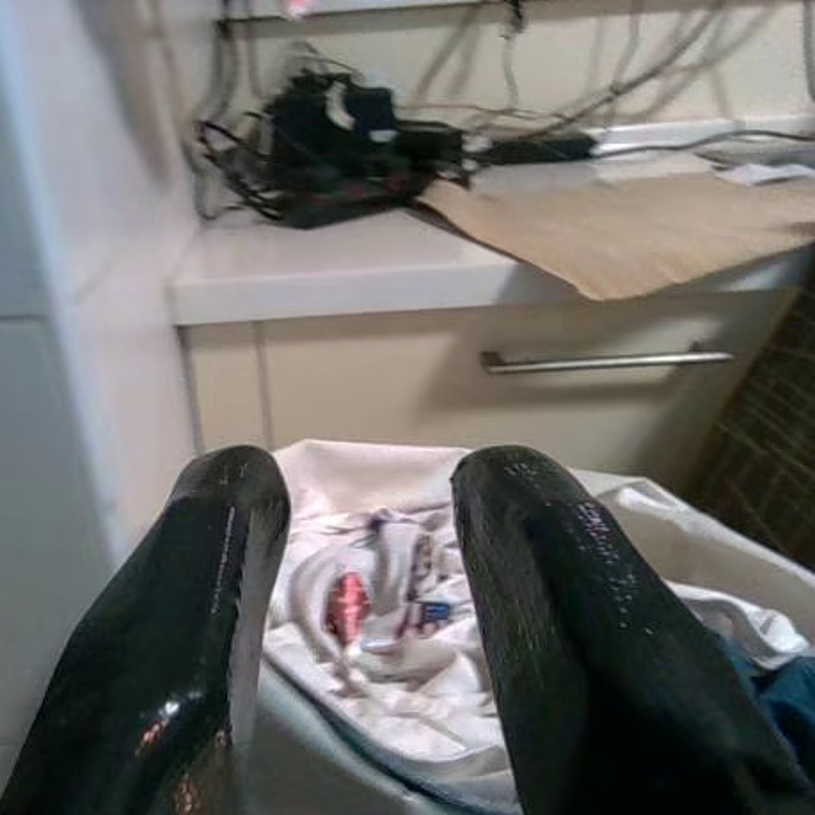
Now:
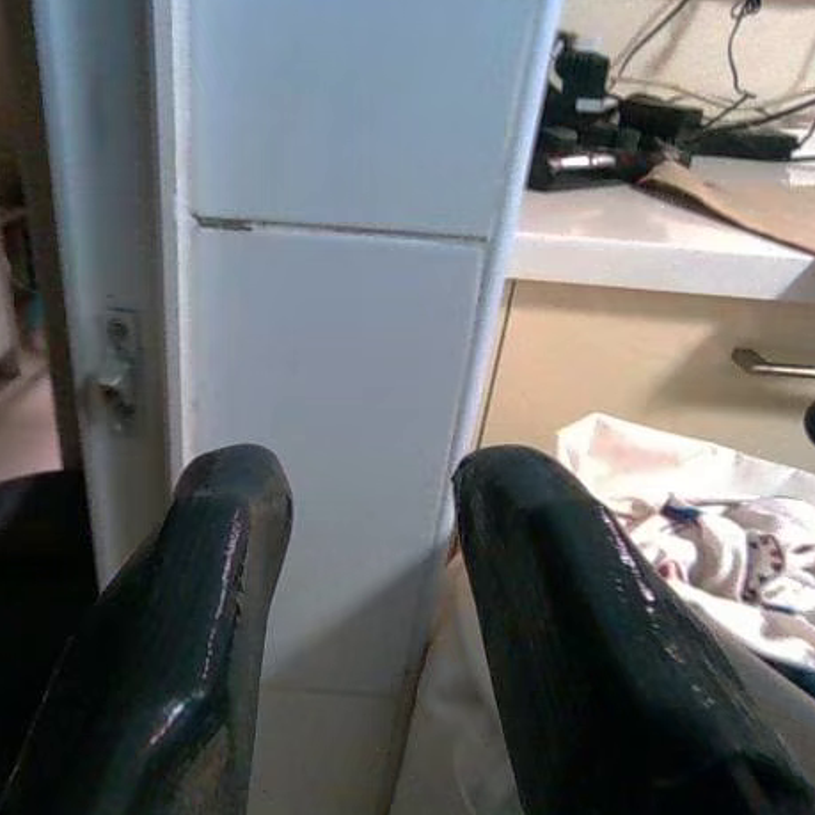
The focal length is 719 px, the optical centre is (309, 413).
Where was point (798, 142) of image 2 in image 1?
[596, 141]
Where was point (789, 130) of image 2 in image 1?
[589, 130]
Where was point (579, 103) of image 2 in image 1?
[373, 135]
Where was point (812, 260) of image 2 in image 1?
[514, 264]
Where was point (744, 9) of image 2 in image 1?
[511, 29]
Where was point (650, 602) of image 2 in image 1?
on the gripper
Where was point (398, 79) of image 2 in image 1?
out of view
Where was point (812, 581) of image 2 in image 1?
hidden
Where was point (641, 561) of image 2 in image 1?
on the gripper
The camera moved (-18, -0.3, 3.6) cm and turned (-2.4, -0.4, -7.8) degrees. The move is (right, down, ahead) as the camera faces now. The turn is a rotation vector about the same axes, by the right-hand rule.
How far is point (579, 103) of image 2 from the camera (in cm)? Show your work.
In image 1: (373, 135)
Lens distortion: small
Without the rotation = (373, 135) rotated by (2.4, 0.4, 7.8) degrees = (419, 112)
Shift in x = 419 − 579 = -160 px
Pixels from centre = 419 − 309 = 110 px
Depth = (focal length × move right − pixels from centre × move ahead) ÷ shift = (719 × (-18) − 110 × 3.6) ÷ (-160) = (-12942 − 396) ÷ (-160) = -13338 ÷ (-160) = 83.4 cm
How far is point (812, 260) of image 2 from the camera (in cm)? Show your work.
In image 1: (514, 264)
Lens distortion: small
Without the rotation = (514, 264) rotated by (2.4, 0.4, 7.8) degrees = (542, 262)
Shift in x = 542 − 812 = -270 px
Pixels from centre = 542 − 309 = 233 px
Depth = (focal length × move right − pixels from centre × move ahead) ÷ shift = (719 × (-18) − 233 × 3.6) ÷ (-270) = (-12942 − 838.8) ÷ (-270) = -13780.8 ÷ (-270) = 51.0 cm
